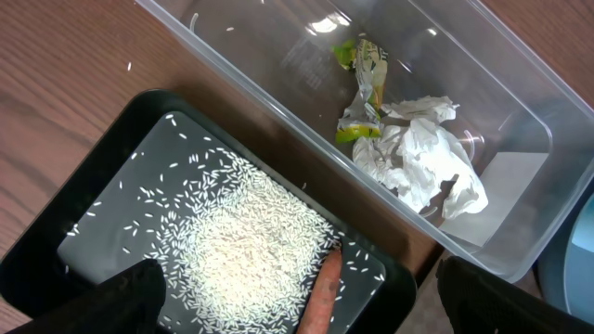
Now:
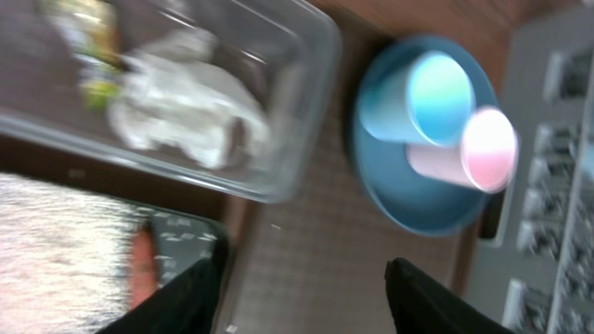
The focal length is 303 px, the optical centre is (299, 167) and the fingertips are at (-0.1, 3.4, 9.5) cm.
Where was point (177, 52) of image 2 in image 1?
[433, 117]
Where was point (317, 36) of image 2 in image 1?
[584, 141]
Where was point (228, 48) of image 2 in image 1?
[458, 119]
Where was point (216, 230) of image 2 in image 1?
[388, 274]
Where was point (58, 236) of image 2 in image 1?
[279, 233]
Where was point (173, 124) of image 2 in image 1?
[405, 175]
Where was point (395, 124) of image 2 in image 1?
out of view
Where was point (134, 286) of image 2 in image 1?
[314, 297]
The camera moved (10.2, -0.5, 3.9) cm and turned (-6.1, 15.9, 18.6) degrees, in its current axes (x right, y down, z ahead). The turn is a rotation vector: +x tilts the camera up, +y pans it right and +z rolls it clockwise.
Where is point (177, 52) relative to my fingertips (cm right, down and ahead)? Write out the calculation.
In image 1: (433, 117)
Lens distortion: small
Corrected for the turn = (433, 117) rotated by (6.1, -15.9, -18.6) degrees = (319, 63)
Disparity in x = 319 − 177 = 142 px
Pixels from centre = 319 − 299 = 20 px
Depth = (focal length × move right − pixels from centre × move ahead) ÷ disparity = (303 × 10.2 − 20 × 3.9) ÷ 142 = (3090.6 − 78) ÷ 142 = 3012.6 ÷ 142 = 21.2 cm
Right of the camera = (x − centre x) × depth ÷ focal length = (177 − 299) × 21.2 ÷ 303 = -8.5 cm
Down from the camera = (y − centre y) × depth ÷ focal length = (52 − 167) × 21.2 ÷ 303 = -8.0 cm
Offset = (right, down, depth) − fingertips = (-8.5, -8.0, 21.2) − (-0.1, 3.4, 9.5) = (-8.4, -11.4, 11.7) cm
If I closed now, would that point be between the fingertips? no
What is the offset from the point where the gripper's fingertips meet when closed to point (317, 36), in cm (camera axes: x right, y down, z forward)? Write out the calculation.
In image 1: (584, 141)
Lens distortion: small
Corrected for the turn = (584, 141) rotated by (6.1, -15.9, -18.6) degrees = (439, 52)
Disparity in x = 439 − 317 = 122 px
Pixels from centre = 439 − 299 = 140 px
Depth = (focal length × move right − pixels from centre × move ahead) ÷ disparity = (303 × 10.2 − 140 × 3.9) ÷ 122 = (3090.6 − 546) ÷ 122 = 2544.6 ÷ 122 = 20.9 cm
Right of the camera = (x − centre x) × depth ÷ focal length = (317 − 299) × 20.9 ÷ 303 = 1.2 cm
Down from the camera = (y − centre y) × depth ÷ focal length = (36 − 167) × 20.9 ÷ 303 = -9.0 cm
Offset = (right, down, depth) − fingertips = (1.2, -9.0, 20.9) − (-0.1, 3.4, 9.5) = (1.3, -12.4, 11.4) cm
If I closed now, would that point be between the fingertips? no
